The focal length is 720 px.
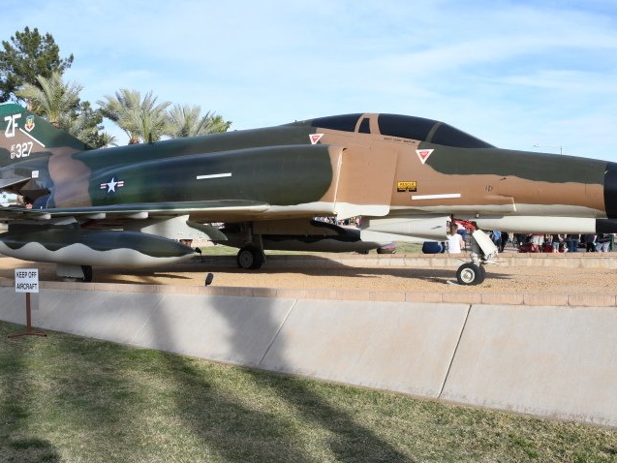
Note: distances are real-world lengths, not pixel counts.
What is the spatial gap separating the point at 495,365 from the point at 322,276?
837 cm

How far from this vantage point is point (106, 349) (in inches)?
321

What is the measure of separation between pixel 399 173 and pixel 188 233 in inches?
160

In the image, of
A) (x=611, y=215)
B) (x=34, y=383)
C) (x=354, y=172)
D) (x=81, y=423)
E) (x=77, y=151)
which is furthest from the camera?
(x=77, y=151)

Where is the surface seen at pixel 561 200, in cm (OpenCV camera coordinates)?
(392, -48, 1119)

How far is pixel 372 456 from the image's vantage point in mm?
4805

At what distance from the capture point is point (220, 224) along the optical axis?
17509mm

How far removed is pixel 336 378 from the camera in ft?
22.3

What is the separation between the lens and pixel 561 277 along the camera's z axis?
13.5m

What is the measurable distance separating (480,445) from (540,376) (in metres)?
1.19

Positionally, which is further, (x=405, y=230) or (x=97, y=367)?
(x=405, y=230)

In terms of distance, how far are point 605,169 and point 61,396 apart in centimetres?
849

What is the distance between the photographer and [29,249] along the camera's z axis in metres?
12.9

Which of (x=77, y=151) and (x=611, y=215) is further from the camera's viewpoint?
(x=77, y=151)

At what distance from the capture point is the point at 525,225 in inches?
469

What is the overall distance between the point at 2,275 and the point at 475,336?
12426 mm

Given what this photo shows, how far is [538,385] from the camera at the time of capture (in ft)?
19.3

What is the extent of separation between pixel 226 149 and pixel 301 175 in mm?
2956

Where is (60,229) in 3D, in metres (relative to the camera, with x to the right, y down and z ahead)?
(-4.51, -0.05, 13.13)

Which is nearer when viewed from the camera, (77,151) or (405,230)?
(405,230)

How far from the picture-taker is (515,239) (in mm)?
32673

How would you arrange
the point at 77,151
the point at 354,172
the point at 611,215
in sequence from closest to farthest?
1. the point at 611,215
2. the point at 354,172
3. the point at 77,151

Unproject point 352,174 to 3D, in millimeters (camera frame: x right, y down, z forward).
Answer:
(775, -1011, 12827)
